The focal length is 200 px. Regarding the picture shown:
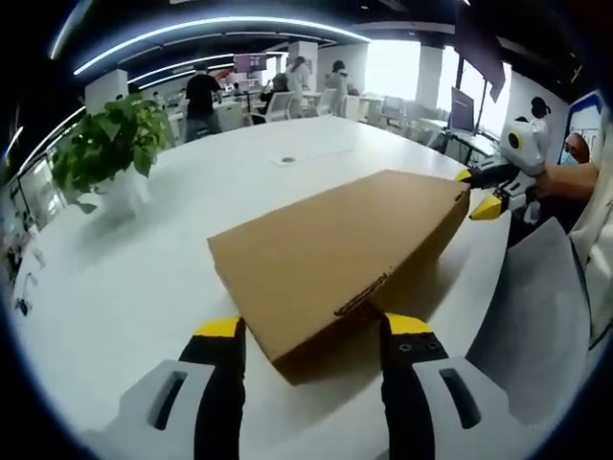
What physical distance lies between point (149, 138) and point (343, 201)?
49.0cm

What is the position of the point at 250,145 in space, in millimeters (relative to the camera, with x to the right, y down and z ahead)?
(-241, -317, 700)

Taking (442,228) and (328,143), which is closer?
(442,228)

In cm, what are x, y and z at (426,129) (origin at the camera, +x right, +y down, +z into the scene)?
(143.0, -124.9, 206.0)

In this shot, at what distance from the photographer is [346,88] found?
119.95 inches

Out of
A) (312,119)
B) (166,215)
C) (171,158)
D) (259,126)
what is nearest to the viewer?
(166,215)

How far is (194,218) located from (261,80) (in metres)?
3.409

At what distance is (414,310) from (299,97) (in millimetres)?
3378

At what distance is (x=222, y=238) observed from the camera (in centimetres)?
17.4

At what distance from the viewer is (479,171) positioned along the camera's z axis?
0.730 feet

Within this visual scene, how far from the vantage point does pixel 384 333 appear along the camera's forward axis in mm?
92

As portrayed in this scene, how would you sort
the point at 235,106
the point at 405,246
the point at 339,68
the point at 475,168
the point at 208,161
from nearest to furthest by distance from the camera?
the point at 405,246
the point at 475,168
the point at 208,161
the point at 235,106
the point at 339,68

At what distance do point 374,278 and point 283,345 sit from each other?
0.211 feet

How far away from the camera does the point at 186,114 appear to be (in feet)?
6.411

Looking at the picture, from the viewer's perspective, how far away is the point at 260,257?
14.5 centimetres

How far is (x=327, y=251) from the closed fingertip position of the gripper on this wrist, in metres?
0.040

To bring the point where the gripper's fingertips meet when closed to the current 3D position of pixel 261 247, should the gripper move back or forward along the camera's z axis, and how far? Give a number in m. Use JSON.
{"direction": "forward", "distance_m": 0.031}

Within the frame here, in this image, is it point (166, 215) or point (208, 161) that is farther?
point (208, 161)

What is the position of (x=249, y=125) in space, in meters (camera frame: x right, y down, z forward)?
(-0.923, -1.486, 2.543)

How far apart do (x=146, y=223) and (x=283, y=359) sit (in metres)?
0.454

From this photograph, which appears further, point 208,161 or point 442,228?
point 208,161

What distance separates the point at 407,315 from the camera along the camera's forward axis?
224mm

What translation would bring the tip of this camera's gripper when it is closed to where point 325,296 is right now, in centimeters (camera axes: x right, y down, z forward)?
(0.9, -1.3, -1.5)

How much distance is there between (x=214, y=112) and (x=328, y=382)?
299.8 centimetres

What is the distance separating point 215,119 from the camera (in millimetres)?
2284

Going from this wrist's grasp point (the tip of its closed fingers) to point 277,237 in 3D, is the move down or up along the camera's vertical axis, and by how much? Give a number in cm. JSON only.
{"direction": "up", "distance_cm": 4.3}

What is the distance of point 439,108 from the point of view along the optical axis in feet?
11.229
